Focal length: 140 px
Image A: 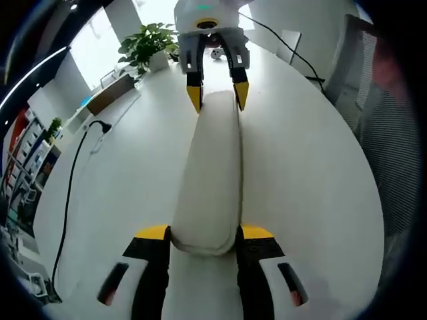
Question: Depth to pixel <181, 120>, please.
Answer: 0.257 meters.

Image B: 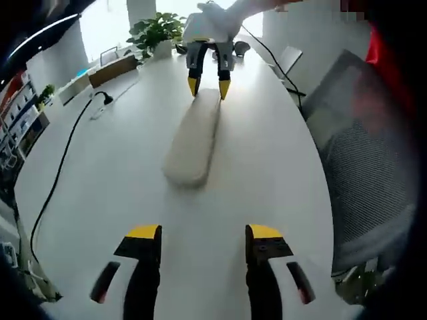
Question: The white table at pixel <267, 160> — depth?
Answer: 0.215 meters.

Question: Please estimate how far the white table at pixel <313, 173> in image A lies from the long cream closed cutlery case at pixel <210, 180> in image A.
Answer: 0.122 meters.

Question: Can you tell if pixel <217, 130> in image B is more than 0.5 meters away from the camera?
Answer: No.

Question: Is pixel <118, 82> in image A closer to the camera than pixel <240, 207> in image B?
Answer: No.

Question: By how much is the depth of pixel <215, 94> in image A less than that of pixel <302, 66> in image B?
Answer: 0.535 meters.

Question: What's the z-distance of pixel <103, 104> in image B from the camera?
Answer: 0.367 meters.

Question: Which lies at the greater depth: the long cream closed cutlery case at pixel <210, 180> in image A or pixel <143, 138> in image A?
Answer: Pixel <143, 138> in image A.

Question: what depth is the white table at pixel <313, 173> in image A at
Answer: 0.131 meters.

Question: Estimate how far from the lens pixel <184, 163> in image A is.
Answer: 0.190 meters.

